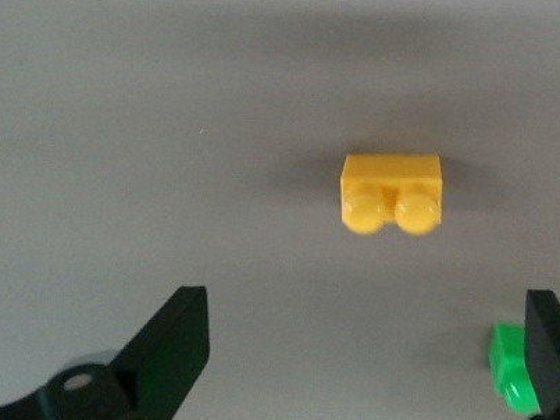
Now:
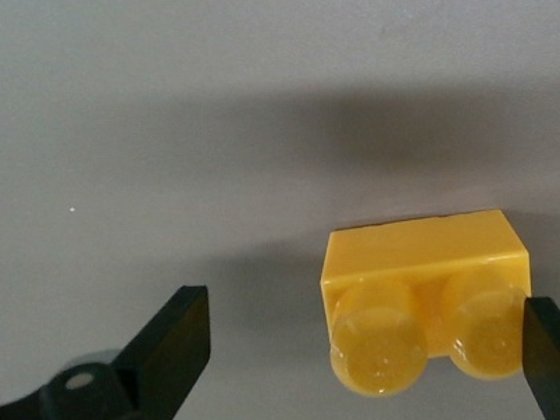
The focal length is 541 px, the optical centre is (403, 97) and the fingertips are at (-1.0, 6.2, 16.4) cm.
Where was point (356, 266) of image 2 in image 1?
[359, 174]
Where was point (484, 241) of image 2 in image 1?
[422, 170]
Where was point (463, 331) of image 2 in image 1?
[404, 210]
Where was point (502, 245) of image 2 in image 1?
[430, 174]
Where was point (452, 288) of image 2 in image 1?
[402, 191]
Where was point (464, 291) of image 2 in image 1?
[407, 193]
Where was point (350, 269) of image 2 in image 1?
[356, 175]
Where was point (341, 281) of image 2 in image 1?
[350, 180]
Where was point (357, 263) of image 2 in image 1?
[359, 172]
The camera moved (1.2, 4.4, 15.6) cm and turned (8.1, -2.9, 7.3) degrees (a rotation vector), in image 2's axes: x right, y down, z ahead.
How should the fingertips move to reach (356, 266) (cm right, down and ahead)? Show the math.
Same point in image 1: (359, 174)
Lens distortion: small
With the camera's turn undone = (359, 174) rotated by (-8.1, 2.9, -7.3) degrees = (401, 257)
Disparity in x = 401 − 356 = 45 px
Pixels from centre = 401 − 403 = -2 px
Depth = (focal length × move right − pixels from centre × move ahead) / disparity = (541 × 1.2 − (-2) × 15.6) / 45 = (649.2 − (-31.2)) / 45 = 680.4 / 45 = 15.1 cm
Right of the camera = (x − centre x) × depth / focal length = (356 − 403) × 15.1 / 541 = -1.3 cm
Down from the camera = (y − centre y) × depth / focal length = (266 − 97) × 15.1 / 541 = 4.7 cm
From the fingertips = (right, down, depth) − fingertips = (-1.3, 4.7, 15.1) − (-1.0, 6.2, 16.4) = (-0.3, -1.5, -1.3) cm
Between the fingers? maybe
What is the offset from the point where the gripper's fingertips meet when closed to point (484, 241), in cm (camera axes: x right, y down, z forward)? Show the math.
Same point in image 1: (422, 170)
Lens distortion: small, but the parallax is too slight for a reliable depth
Estimated depth ≈ 16.9 cm
Right of the camera = (x − centre x) × depth / focal length = (484 − 403) × 16.9 / 541 = 2.5 cm
Down from the camera = (y − centre y) × depth / focal length = (241 − 97) × 16.9 / 541 = 4.5 cm
From the fingertips = (right, down, depth) − fingertips = (2.5, 4.5, 16.9) − (-1.0, 6.2, 16.4) = (3.5, -1.7, 0.5) cm
Between the fingers? maybe
